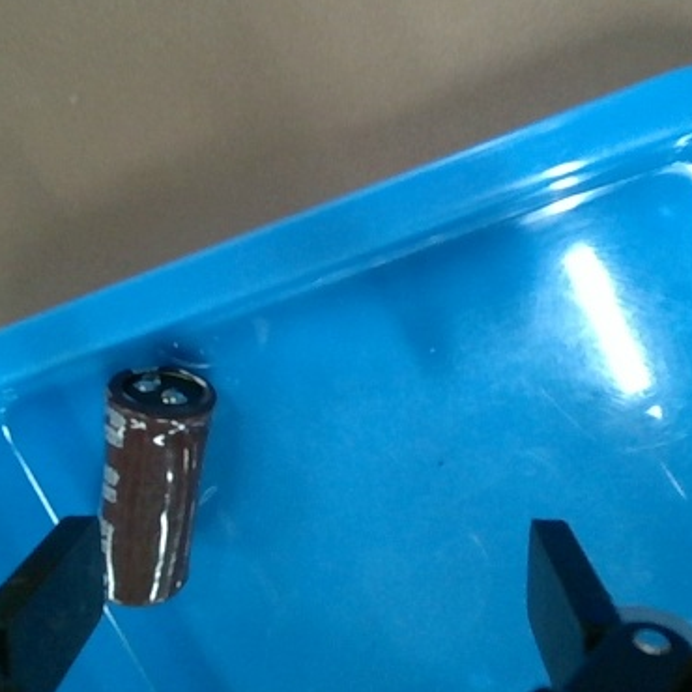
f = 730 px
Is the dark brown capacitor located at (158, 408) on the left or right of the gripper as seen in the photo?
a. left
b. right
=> a.
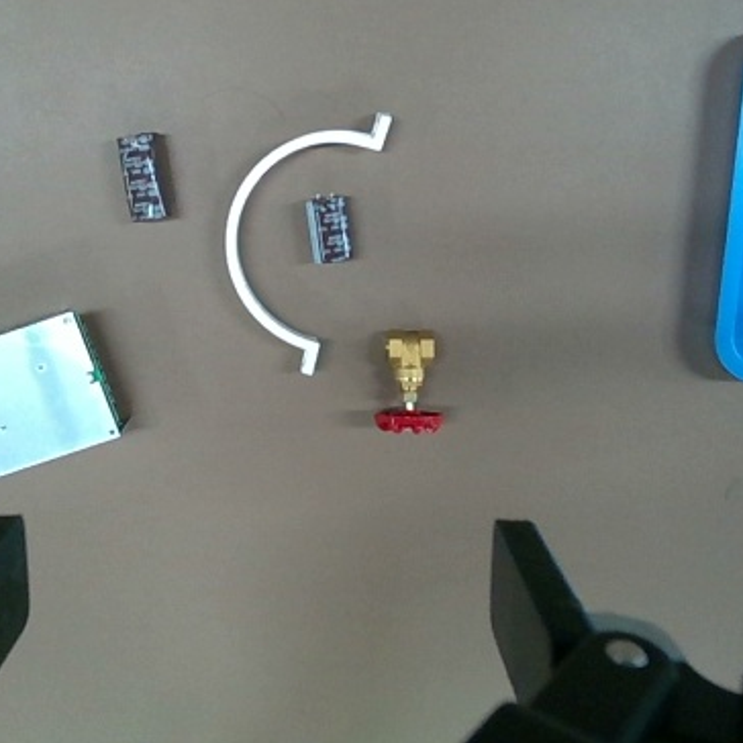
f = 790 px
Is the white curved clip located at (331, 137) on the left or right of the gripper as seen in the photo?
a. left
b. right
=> b.
